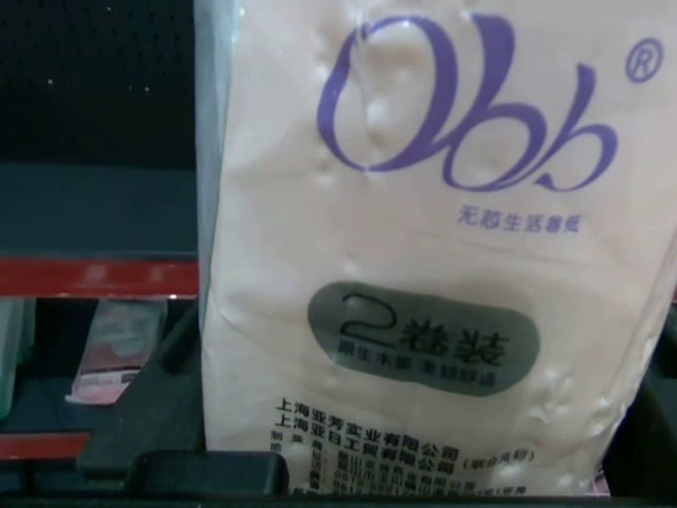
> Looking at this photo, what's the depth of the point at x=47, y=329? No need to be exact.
0.85m
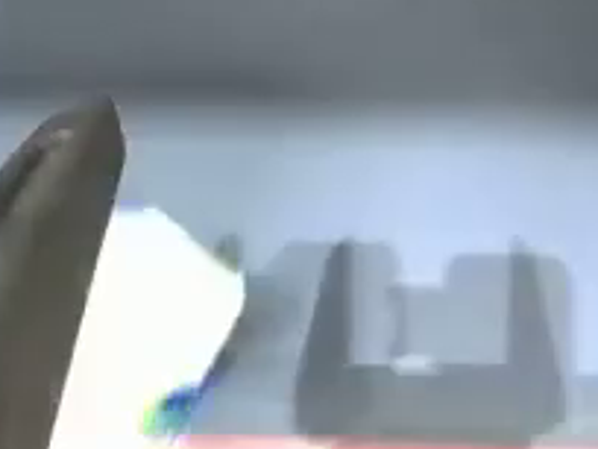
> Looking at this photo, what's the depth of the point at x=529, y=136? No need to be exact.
0.39m
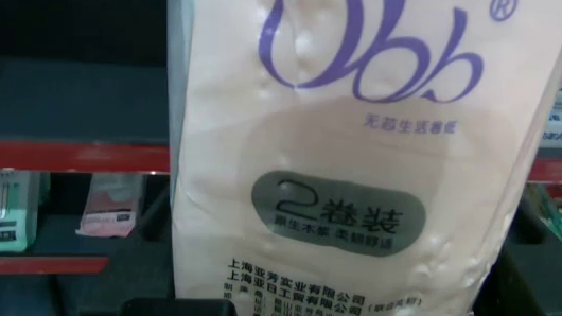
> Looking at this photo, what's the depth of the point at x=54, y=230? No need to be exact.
0.78m
